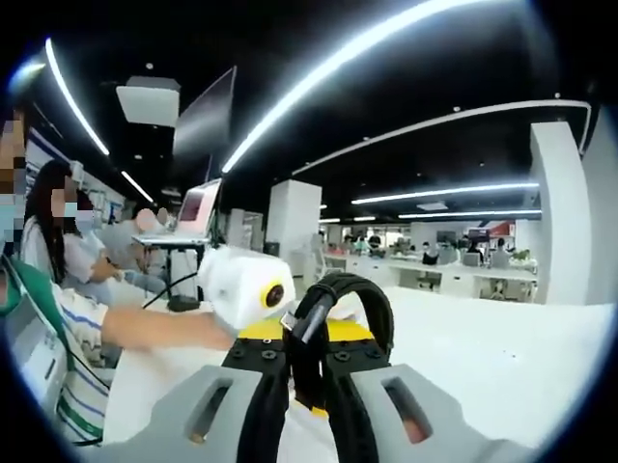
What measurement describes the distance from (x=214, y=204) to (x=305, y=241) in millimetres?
4187

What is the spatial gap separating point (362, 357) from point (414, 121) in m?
3.159

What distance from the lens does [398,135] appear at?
2785 mm

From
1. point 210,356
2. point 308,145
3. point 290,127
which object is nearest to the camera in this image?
point 210,356

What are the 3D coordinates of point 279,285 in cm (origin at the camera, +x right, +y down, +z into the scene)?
(-2.2, 4.5, 16.2)

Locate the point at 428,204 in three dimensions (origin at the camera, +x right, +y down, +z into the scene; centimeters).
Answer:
(334.9, -72.8, 491.9)

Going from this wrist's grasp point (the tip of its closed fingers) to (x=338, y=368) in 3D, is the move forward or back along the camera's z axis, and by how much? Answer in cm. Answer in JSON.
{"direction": "back", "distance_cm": 6.2}

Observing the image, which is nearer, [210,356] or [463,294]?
[210,356]

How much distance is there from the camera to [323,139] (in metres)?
3.398

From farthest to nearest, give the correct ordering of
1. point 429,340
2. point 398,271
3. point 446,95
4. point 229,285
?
point 398,271, point 446,95, point 429,340, point 229,285

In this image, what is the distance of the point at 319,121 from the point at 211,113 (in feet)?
8.577

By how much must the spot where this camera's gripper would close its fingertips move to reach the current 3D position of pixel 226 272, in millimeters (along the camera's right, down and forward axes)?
(-77, -21, 29)

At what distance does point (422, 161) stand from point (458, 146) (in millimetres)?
917

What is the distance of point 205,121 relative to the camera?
69.0 cm

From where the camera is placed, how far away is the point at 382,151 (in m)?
3.458

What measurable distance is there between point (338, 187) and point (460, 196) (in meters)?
3.316

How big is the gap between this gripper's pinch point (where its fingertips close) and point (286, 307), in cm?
5.4

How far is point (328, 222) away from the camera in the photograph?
5.848 m

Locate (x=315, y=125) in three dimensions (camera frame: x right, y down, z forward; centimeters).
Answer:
(13.4, -172.2, 302.6)

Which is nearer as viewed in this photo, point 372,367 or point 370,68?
point 372,367

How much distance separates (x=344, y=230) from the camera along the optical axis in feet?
18.668

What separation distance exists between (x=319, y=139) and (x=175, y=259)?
3.013m

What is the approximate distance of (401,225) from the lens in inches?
208.69

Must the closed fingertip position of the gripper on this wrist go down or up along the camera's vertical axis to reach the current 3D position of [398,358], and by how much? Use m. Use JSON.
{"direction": "down", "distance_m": 0.194}

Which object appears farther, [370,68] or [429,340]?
[370,68]

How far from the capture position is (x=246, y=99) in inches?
92.99

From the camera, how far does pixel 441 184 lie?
3.936 metres
